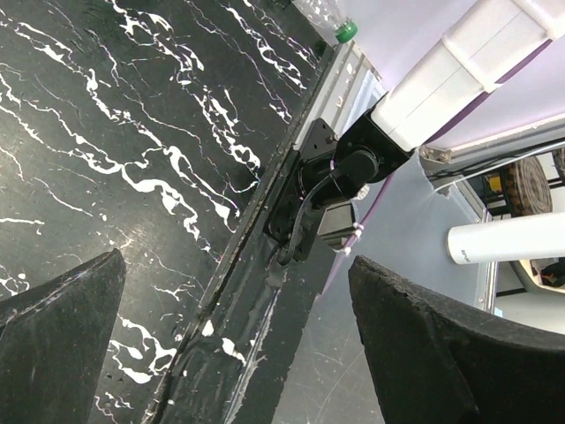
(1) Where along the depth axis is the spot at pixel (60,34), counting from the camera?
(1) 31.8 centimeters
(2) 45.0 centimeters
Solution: (1)
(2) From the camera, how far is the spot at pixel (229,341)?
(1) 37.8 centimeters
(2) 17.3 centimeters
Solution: (1)
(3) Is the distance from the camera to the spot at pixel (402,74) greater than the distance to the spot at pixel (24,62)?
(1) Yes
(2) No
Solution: (1)
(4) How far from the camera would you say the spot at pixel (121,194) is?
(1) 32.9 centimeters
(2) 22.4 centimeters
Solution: (1)
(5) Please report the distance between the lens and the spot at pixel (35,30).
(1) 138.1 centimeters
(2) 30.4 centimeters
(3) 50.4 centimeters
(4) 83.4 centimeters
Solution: (2)
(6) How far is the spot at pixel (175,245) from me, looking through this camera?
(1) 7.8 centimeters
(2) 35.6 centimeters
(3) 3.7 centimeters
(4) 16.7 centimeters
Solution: (2)
